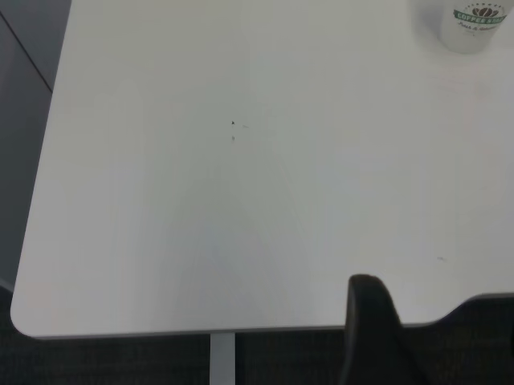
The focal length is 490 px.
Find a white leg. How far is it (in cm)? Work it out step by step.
Location: (222, 342)
Edges: (210, 358), (234, 358)
Size in the image = 234 - 210 = 24 px
Actual size ~ 6.2 cm
Depth = focal length * actual size / size in the image = 490 * 6.2 / 24 = 126.6 cm
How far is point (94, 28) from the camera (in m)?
0.65
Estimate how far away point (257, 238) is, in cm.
50.8
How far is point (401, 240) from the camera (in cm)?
49.8
